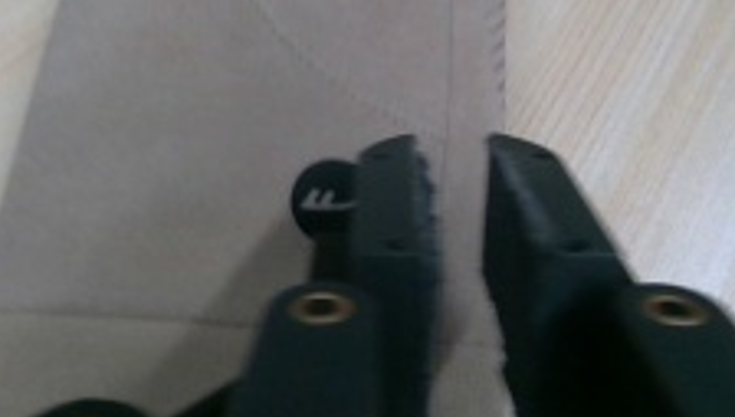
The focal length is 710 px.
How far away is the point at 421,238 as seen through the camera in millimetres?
83

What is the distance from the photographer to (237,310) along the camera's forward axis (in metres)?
0.128

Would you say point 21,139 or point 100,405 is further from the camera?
point 21,139

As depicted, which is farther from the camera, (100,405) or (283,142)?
(283,142)

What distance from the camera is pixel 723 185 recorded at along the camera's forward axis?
15.7cm

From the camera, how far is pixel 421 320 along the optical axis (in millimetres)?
78

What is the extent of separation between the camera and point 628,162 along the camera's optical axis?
15.8 centimetres

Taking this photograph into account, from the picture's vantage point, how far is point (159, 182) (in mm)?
141

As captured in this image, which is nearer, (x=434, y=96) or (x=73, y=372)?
(x=73, y=372)

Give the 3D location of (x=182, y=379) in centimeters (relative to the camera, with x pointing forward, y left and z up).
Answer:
(12.0, 3.0, -2.8)

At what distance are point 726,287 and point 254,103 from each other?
0.355ft

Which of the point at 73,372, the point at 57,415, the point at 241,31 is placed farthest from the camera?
the point at 241,31

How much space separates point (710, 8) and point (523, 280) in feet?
0.421

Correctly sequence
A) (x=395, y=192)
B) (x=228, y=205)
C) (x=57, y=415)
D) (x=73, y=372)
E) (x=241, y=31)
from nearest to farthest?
1. (x=57, y=415)
2. (x=395, y=192)
3. (x=73, y=372)
4. (x=228, y=205)
5. (x=241, y=31)

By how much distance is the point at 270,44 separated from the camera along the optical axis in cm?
16.1

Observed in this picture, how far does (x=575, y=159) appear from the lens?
0.157m

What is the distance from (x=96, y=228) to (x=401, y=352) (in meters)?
0.079

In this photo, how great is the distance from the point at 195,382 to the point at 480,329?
5.1 centimetres

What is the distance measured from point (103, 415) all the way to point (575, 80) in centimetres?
13.3

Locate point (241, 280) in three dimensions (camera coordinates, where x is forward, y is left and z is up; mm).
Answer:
(131, 23, -13)

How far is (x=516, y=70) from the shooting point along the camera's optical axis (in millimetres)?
164

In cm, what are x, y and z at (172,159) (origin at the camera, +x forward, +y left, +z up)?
(14.4, 3.9, 1.0)

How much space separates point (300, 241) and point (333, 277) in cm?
5.2
